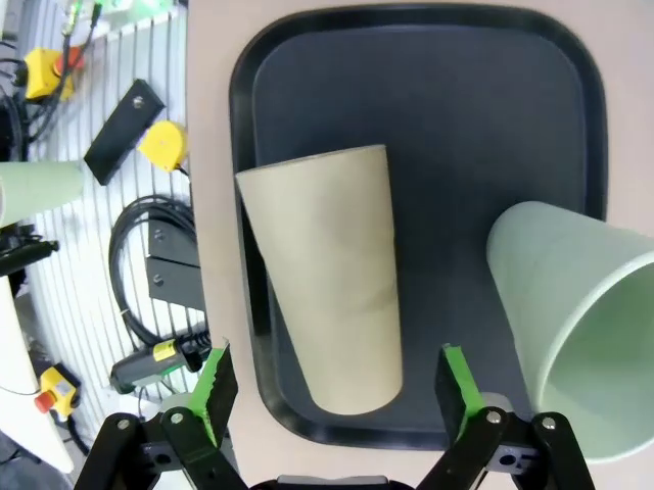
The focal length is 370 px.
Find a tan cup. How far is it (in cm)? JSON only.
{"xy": [331, 286], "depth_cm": 18.8}
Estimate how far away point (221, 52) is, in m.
0.243
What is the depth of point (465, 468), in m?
0.072
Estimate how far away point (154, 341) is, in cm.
49.9
